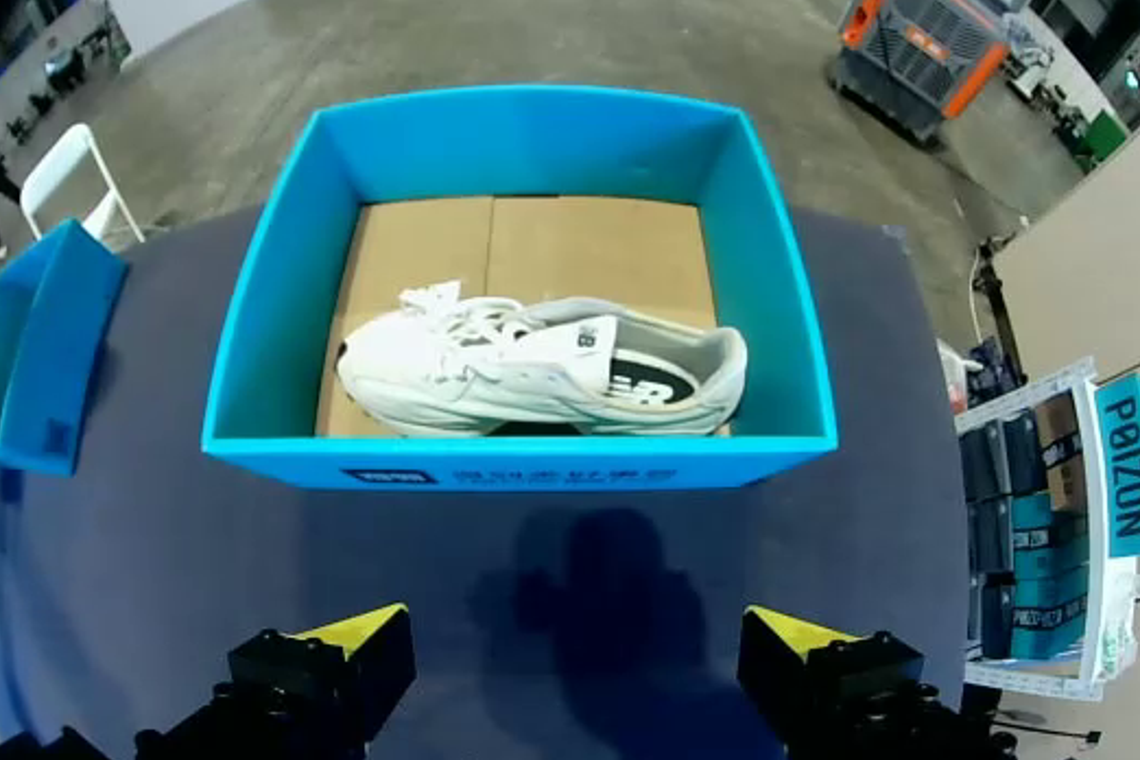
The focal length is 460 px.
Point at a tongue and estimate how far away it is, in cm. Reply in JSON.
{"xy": [579, 346], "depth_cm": 26.5}
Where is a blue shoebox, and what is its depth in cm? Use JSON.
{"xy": [496, 140], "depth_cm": 33.5}
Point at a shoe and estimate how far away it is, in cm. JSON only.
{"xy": [448, 367], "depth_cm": 27.8}
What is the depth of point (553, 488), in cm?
33.6
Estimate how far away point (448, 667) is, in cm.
31.9
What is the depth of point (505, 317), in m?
0.281
